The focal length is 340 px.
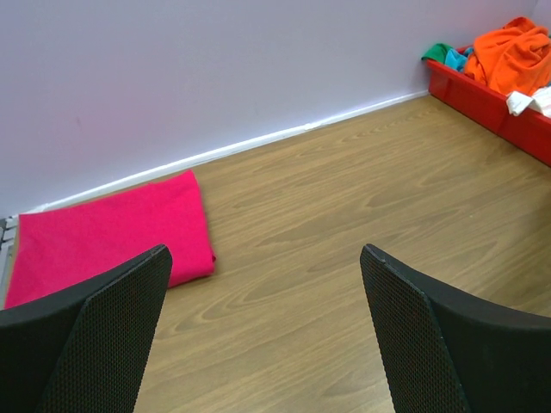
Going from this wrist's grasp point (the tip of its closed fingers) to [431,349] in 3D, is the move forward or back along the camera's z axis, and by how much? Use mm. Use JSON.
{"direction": "back", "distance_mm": 67}

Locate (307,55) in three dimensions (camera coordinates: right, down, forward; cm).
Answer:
(5.6, -29.0, 62.8)

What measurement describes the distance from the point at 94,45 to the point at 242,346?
0.472 meters

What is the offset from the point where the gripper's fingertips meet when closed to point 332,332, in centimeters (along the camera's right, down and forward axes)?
(7.3, 12.8, 25.6)

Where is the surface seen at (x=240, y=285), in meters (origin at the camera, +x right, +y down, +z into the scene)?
(-0.051, 0.102, 0.461)

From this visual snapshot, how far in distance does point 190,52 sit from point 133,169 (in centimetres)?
24.3

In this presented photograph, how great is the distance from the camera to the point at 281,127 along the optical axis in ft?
2.338

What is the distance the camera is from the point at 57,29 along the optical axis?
460mm

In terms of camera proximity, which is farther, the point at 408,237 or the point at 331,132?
the point at 331,132

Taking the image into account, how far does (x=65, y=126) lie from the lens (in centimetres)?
54.7

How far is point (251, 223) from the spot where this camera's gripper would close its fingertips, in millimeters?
390

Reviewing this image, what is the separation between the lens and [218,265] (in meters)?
0.486

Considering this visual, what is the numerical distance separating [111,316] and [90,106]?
0.549 meters

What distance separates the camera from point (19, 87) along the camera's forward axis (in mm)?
488

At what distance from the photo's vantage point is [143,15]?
487 millimetres

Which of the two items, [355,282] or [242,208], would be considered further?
[242,208]

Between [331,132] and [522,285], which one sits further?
[331,132]

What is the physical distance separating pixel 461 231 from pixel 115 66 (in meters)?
0.581

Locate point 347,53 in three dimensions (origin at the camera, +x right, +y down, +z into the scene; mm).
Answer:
(136, -307, 656)

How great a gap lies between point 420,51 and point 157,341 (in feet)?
2.448

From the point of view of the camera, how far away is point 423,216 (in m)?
0.521

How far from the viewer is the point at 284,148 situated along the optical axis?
2.183 feet

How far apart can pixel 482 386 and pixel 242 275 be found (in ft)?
1.384

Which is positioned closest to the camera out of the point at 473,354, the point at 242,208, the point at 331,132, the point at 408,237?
the point at 473,354

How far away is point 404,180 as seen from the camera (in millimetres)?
579

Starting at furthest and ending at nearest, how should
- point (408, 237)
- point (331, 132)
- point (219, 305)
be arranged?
point (331, 132)
point (408, 237)
point (219, 305)

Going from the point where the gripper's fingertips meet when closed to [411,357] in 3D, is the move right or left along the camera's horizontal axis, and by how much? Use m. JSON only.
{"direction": "right", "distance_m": 0.044}
